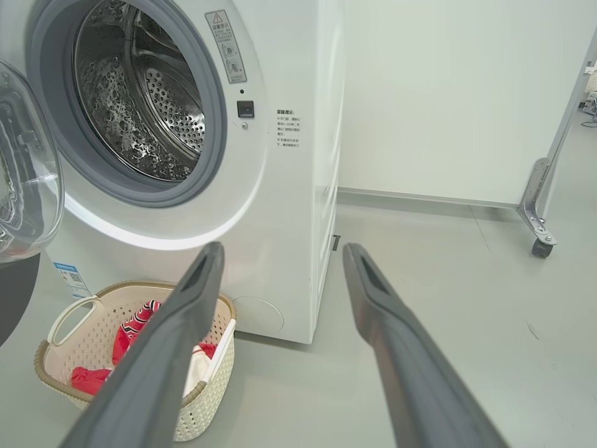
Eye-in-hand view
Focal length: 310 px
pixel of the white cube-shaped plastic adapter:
White cube-shaped plastic adapter not found
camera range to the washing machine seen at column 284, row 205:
39.8 cm
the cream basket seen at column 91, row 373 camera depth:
41.6 cm
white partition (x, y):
column 539, row 242
